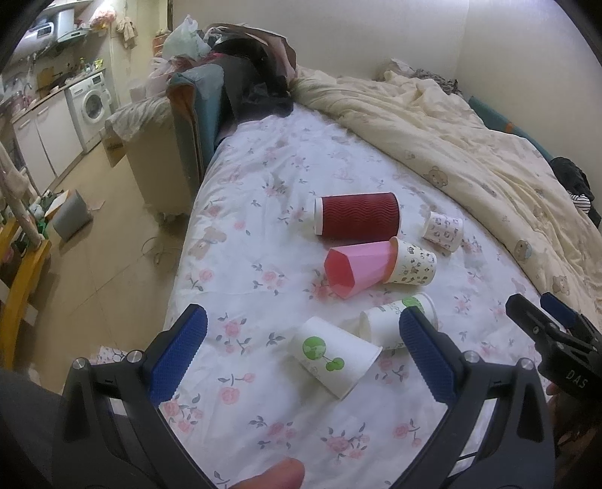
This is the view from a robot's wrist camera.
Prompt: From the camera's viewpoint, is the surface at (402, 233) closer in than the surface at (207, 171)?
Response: Yes

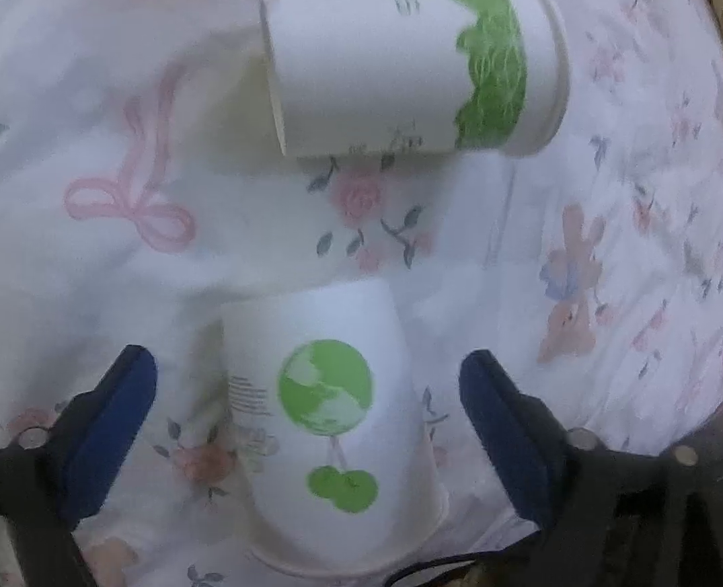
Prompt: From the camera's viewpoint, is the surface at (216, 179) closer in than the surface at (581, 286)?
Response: Yes

